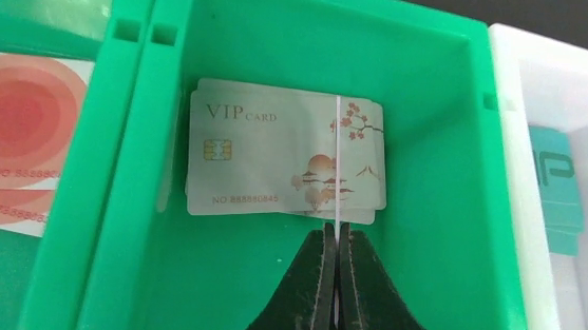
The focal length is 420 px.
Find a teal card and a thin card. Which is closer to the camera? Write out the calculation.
Teal card: pixel (553, 178), depth ≈ 22.8 cm
Thin card: pixel (338, 158), depth ≈ 19.0 cm
Depths: 19.0 < 22.8
Answer: thin card
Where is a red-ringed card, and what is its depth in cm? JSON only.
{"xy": [38, 137], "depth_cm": 14.8}
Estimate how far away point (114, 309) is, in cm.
9.0
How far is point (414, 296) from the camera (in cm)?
16.6
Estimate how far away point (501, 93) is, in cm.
15.3
